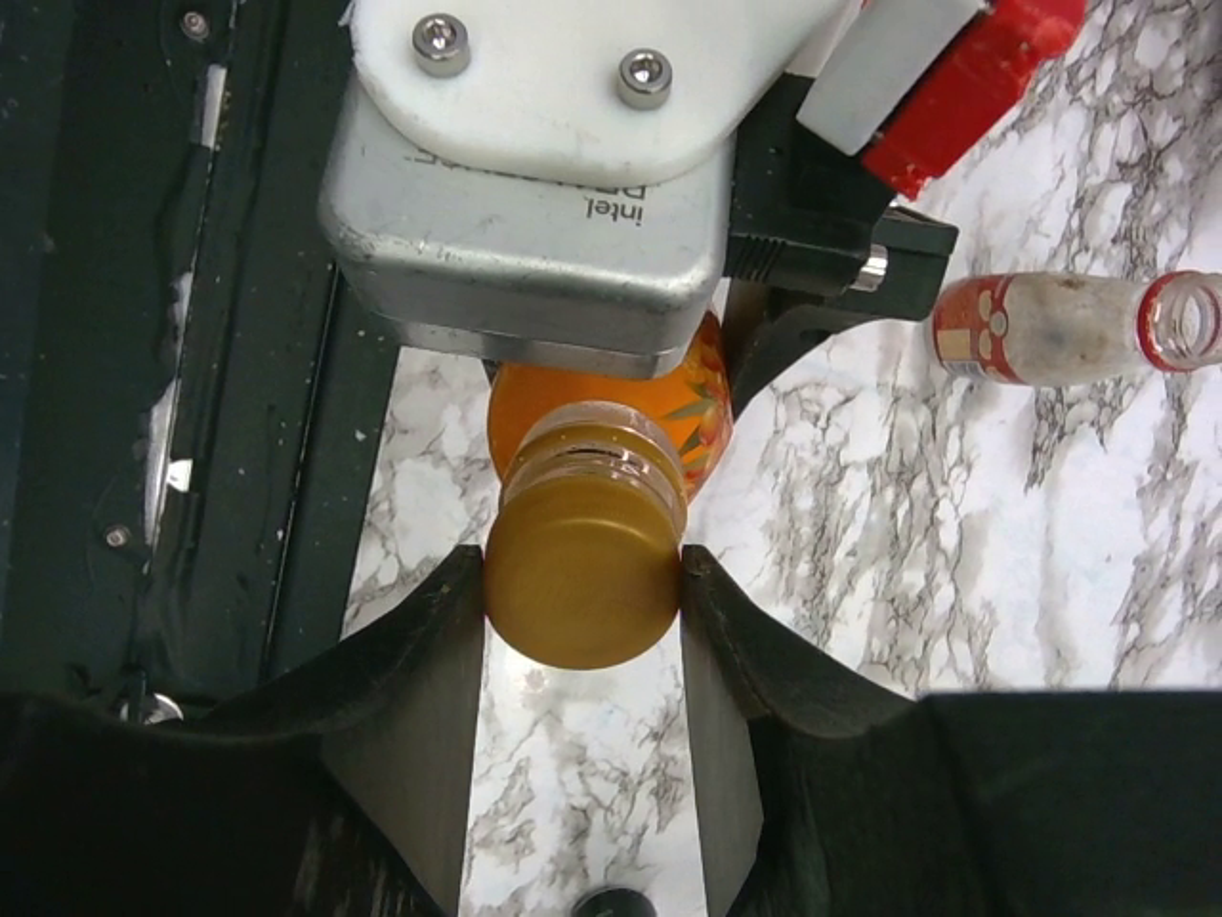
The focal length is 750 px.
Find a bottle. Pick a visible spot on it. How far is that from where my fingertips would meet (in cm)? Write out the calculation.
Where the fingertips would meet: at (585, 561), depth ≈ 14.9 cm
Bottle: at (1024, 329), depth ≈ 34.8 cm
Ahead = object depth - fingertip depth = 34.8 - 14.9 = 19.9 cm
Right of the fingertips ≈ 19.7 cm
Down from the fingertips ≈ -8.2 cm
Straight-line distance = sqrt(ahead^2 + right^2 + down^2) = sqrt(19.9^2 + 19.7^2 + (-8.2)^2) = 29.2 cm
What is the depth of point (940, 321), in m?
0.408
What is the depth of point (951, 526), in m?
0.452
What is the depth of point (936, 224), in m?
0.129
